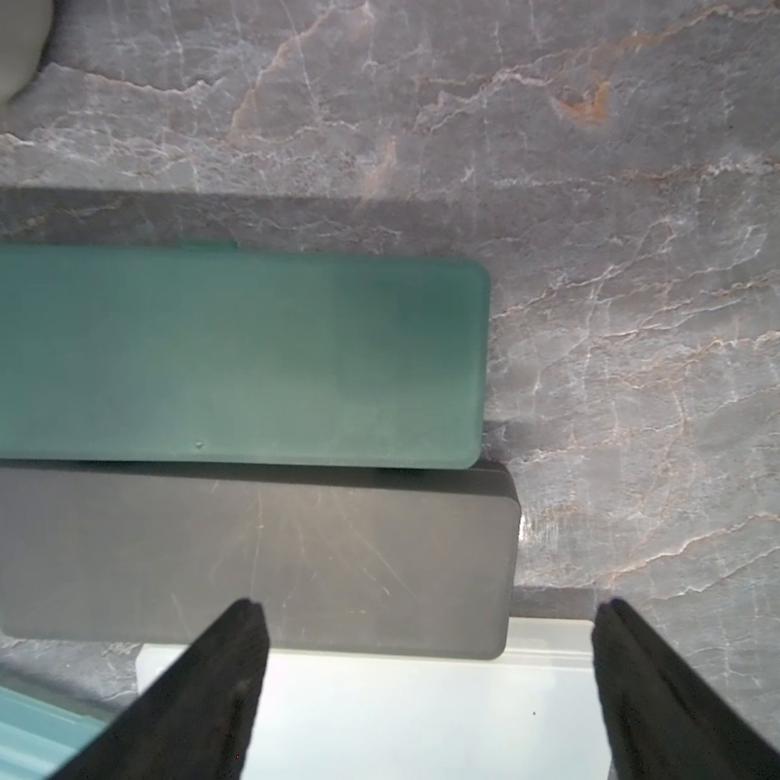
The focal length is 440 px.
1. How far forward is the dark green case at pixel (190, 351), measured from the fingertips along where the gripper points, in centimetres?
6.6 cm.
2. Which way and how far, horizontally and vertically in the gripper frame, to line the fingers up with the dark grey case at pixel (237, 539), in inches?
Left: 2.6 in, then down: 1.1 in.
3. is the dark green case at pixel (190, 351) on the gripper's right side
No.
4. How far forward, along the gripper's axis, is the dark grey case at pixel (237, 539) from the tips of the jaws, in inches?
2.1 in.
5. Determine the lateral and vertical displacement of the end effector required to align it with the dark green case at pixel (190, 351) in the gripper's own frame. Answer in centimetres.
Left: 7.5 cm, then up: 3.3 cm.
